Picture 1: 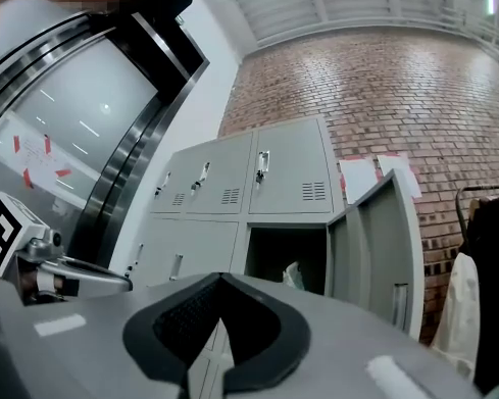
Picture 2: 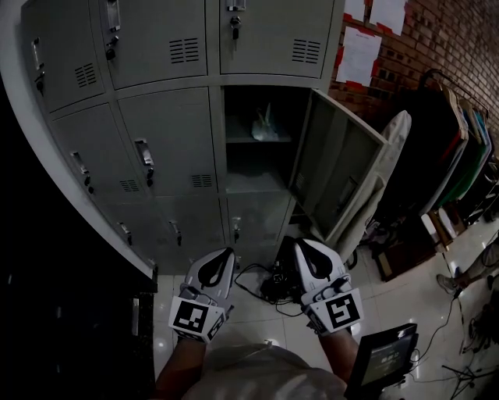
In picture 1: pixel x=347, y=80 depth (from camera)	1.212 metres
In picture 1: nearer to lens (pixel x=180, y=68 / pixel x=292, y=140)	pixel x=292, y=140
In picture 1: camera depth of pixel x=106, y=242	0.539 metres
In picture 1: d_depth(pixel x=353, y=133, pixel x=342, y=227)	0.617 metres
